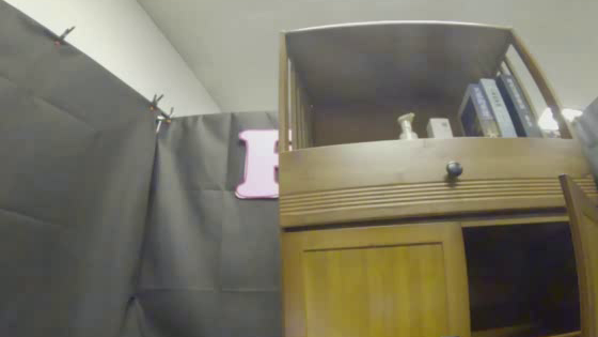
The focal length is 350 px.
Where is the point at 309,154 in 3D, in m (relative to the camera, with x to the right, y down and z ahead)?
(0.018, -0.029, 0.622)

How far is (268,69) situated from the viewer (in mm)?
2740

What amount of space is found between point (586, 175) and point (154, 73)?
7.377 ft

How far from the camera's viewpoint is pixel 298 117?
84.2 centimetres

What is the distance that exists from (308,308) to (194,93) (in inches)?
96.62

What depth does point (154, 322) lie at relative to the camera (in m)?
0.931

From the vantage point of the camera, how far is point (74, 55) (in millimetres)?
988

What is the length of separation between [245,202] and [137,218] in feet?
1.324

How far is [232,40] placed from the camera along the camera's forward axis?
2.484 meters

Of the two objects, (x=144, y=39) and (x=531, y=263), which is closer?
(x=531, y=263)

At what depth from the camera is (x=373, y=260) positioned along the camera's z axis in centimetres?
48.7

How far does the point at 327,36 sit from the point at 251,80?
2.069m

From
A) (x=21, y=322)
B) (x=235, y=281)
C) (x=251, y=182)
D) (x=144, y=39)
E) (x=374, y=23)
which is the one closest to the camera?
(x=21, y=322)

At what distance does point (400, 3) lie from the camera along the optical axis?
202.6cm

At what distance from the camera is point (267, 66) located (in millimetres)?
2717

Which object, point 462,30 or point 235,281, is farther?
point 235,281

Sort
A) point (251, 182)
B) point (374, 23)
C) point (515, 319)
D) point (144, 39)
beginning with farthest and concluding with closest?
point (144, 39) > point (251, 182) > point (374, 23) > point (515, 319)

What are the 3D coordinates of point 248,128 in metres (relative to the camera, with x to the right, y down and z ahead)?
(-0.219, -0.204, 1.491)

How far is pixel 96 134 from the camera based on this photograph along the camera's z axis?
1.054 m

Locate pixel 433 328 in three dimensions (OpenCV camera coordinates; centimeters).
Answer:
(20.0, 25.4, 41.7)

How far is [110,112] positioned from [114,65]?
0.705 m

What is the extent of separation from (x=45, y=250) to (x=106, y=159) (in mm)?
445

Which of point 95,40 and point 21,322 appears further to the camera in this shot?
point 95,40
